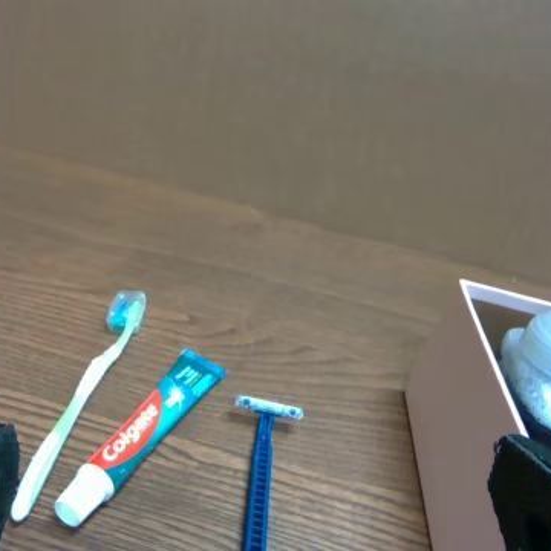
> How far is the tube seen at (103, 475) from the tool's pointing line, up or down, in the wrist camera image? Tell me briefly.
Target offset 125 millimetres down.
> After a 70 millimetres push forward along its pointing axis, is the end effector still shy of the tube? (Y/N)
Y.
> Does the tube lie on the left-hand or right-hand side of the gripper? Tell me briefly.
I'd say left.
